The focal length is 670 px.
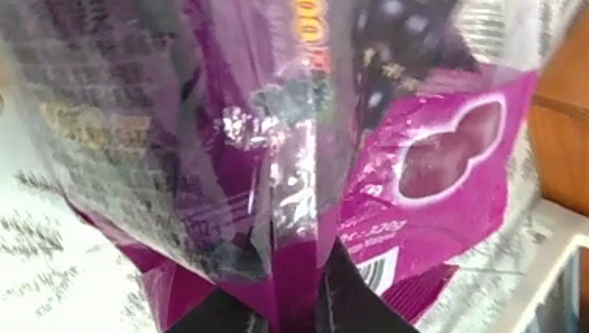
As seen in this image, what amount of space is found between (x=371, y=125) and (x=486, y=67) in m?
0.035

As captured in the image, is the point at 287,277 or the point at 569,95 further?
the point at 569,95

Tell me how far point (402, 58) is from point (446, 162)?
0.039 m

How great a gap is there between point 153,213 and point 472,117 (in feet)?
0.282

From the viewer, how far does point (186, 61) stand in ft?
0.295

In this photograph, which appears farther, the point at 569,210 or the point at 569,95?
the point at 569,210

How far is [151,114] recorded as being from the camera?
9.5 centimetres

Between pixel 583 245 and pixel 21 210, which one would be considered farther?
pixel 583 245

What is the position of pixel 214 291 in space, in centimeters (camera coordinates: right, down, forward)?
(-1.2, 1.9, 10.3)

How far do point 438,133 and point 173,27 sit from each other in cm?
8.0

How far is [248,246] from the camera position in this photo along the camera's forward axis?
0.095 m

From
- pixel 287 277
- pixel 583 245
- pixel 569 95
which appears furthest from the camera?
pixel 583 245

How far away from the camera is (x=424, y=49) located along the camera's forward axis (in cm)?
13.1

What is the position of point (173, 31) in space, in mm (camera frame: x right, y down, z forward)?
(-16, -18, 89)

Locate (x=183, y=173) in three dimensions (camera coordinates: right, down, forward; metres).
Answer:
(-0.016, 0.001, 0.095)

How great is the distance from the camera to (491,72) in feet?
0.496

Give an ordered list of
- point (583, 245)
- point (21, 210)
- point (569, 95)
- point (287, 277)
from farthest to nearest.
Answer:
1. point (583, 245)
2. point (569, 95)
3. point (21, 210)
4. point (287, 277)

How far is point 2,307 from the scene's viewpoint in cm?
17.4

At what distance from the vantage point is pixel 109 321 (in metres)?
0.201

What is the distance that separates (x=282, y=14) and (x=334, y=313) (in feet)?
0.137

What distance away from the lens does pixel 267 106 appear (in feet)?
0.300

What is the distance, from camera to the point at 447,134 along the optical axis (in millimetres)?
154
